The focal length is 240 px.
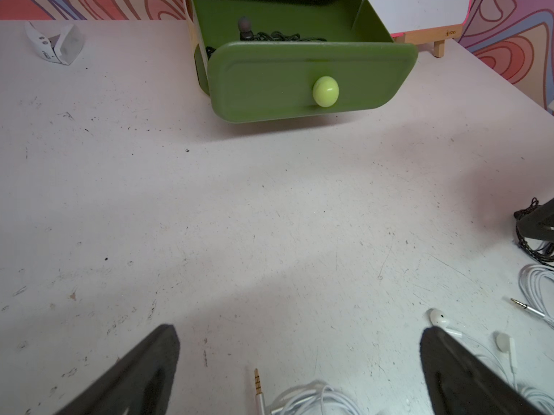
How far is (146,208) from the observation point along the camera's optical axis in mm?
246

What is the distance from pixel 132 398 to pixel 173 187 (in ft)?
0.678

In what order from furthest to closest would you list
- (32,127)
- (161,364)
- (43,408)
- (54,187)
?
(32,127), (54,187), (43,408), (161,364)

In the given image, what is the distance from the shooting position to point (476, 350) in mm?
200

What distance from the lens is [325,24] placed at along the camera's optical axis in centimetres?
30.7

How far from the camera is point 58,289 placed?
8.07 inches

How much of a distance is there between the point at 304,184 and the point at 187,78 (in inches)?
8.95

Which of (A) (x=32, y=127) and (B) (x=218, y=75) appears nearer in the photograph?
(B) (x=218, y=75)

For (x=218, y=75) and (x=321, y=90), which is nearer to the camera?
(x=218, y=75)

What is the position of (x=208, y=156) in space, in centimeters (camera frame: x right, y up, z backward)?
(-7.6, 5.5, -28.7)

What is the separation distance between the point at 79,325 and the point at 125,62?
0.322 meters

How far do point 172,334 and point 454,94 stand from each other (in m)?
0.565

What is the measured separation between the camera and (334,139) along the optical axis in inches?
12.77

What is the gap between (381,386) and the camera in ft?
0.601

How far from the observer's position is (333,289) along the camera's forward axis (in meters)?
0.220

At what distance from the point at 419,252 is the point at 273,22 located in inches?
11.95

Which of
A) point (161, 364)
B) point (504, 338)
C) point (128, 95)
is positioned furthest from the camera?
point (128, 95)

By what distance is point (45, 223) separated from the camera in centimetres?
23.1

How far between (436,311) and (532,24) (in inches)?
27.29

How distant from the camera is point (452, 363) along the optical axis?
0.071 m

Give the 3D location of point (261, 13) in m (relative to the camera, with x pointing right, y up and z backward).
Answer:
(-0.017, 0.222, -0.295)

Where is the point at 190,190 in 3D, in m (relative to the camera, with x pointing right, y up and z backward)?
(-0.087, 0.017, -0.261)
